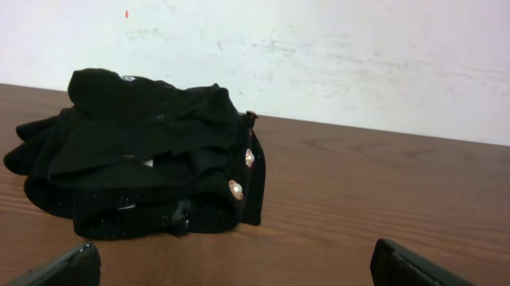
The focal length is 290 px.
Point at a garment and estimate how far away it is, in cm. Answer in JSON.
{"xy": [131, 162], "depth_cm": 29.9}
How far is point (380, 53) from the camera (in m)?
0.555
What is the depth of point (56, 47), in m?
0.558
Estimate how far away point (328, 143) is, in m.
0.554
